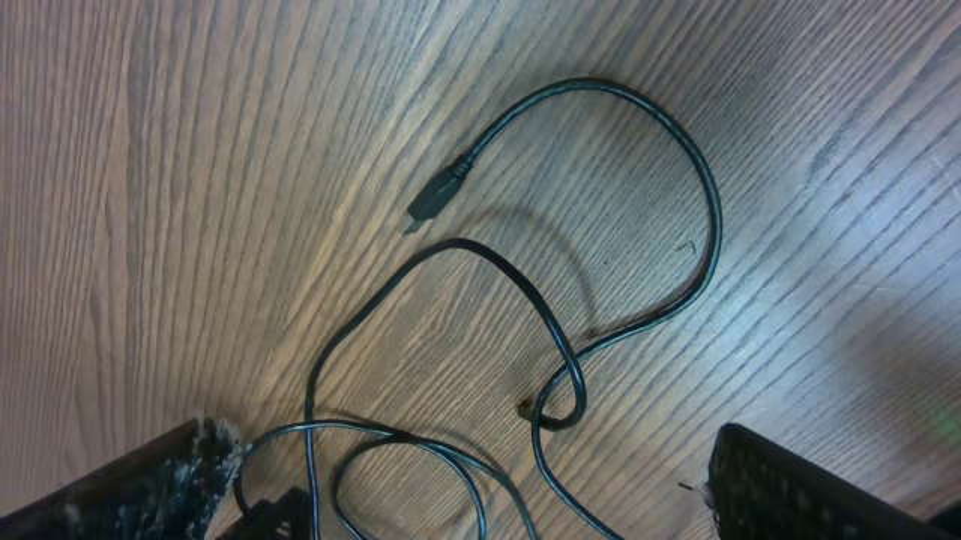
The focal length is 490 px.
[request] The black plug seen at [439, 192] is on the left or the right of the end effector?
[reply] Left
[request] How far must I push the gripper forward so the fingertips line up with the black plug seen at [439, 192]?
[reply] About 15.4 centimeters
